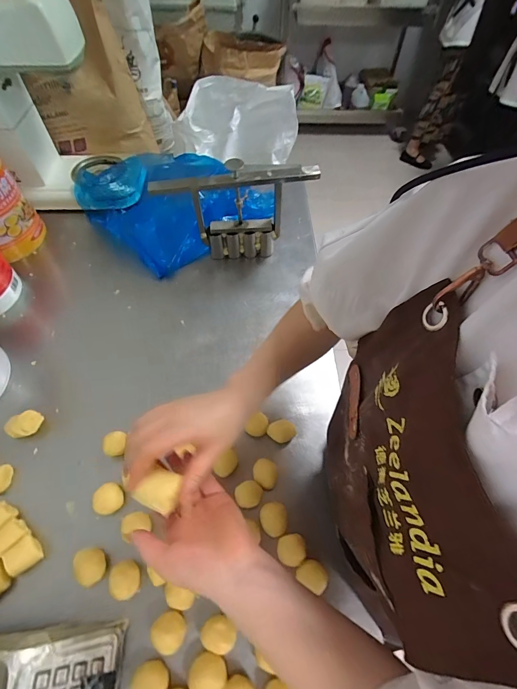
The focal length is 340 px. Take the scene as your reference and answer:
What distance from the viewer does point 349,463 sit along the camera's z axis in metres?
0.316

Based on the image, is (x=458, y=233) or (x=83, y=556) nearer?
(x=458, y=233)

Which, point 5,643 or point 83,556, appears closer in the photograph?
point 5,643

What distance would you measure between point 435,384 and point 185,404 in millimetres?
253

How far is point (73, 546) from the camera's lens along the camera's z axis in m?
0.508

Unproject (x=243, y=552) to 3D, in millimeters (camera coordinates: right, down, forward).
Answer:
(-14, 189, 305)

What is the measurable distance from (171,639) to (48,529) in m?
0.242

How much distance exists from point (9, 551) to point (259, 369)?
440 mm

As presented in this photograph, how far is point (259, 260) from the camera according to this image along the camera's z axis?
832 millimetres

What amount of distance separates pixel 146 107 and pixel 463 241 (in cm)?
134.1

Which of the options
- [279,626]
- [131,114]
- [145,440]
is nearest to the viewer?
[279,626]

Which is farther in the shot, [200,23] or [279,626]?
[200,23]

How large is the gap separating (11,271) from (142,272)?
10.27 inches

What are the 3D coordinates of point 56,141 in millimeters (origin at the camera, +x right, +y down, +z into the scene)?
(-547, -548, 909)

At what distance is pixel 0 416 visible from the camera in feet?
2.036

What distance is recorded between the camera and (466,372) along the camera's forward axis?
0.215m

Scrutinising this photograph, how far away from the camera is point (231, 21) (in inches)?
74.52

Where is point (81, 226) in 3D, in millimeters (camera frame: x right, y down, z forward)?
(-452, -301, 858)

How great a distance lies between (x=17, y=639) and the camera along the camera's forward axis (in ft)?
1.291

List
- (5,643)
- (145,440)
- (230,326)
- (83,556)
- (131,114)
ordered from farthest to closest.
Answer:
(131,114) → (230,326) → (83,556) → (5,643) → (145,440)

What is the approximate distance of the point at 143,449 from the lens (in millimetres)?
330

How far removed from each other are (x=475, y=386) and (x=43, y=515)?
60.3cm

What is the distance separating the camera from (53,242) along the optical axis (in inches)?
31.97
